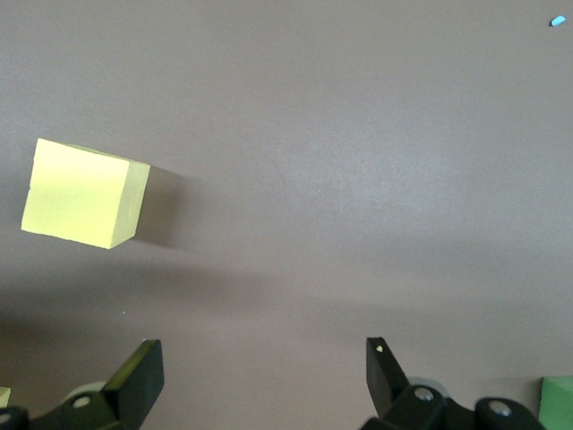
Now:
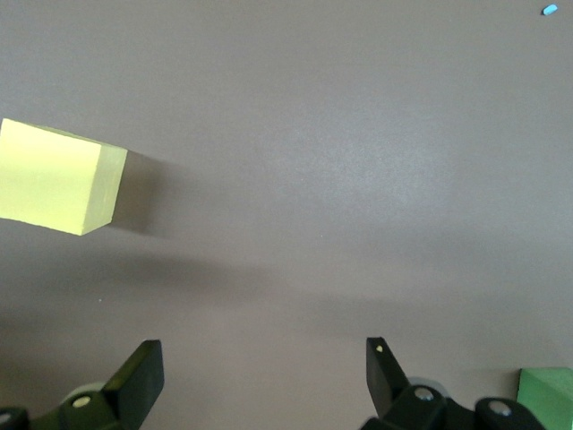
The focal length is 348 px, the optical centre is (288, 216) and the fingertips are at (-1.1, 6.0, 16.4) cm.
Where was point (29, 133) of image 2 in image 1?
[62, 151]
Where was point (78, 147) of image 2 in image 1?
[107, 164]
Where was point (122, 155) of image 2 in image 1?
[145, 170]
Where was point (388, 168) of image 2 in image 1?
[403, 178]
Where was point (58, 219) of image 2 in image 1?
[88, 233]
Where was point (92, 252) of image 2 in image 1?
[117, 264]
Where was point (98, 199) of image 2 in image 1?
[125, 214]
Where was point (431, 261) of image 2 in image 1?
[448, 269]
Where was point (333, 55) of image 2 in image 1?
[348, 69]
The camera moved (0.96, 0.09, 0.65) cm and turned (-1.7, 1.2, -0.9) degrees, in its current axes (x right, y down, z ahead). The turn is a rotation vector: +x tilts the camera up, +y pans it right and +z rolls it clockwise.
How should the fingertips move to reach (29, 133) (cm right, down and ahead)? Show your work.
In image 1: (62, 151)
Lens distortion: small
Without the rotation = (62, 151) rotated by (1.7, -1.2, 0.9) degrees = (51, 136)
Parallax in x = 51 − 29 = 22 px
Pixels from centre = 51 − 288 = -237 px
Depth = (focal length × move right − pixels from centre × move ahead) ÷ parallax = (348 × 0.96 − (-237) × 0.65) ÷ 22 = (334.08 − (-154.05)) ÷ 22 = 488.13 ÷ 22 = 22.2 cm
Right of the camera ≈ -16.7 cm
Down from the camera ≈ -5.4 cm
From the fingertips = (right, down, depth) − fingertips = (-16.7, -5.4, 22.2) − (-1.1, 6.0, 16.4) = (-15.6, -11.4, 5.8) cm
Between the fingers? no
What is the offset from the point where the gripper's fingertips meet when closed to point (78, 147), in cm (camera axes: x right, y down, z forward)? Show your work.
In image 1: (107, 164)
Lens distortion: small
Without the rotation = (107, 164) rotated by (1.7, -1.2, 0.9) degrees = (98, 150)
Parallax in x = 98 − 78 = 20 px
Pixels from centre = 98 − 288 = -190 px
Depth = (focal length × move right − pixels from centre × move ahead) ÷ parallax = (348 × 0.96 − (-190) × 0.65) ÷ 20 = (334.08 − (-123.5)) ÷ 20 = 457.58 ÷ 20 = 22.9 cm
Right of the camera ≈ -14.0 cm
Down from the camera ≈ -4.6 cm
From the fingertips = (right, down, depth) − fingertips = (-14.0, -4.6, 22.9) − (-1.1, 6.0, 16.4) = (-12.9, -10.6, 6.5) cm
Between the fingers? no
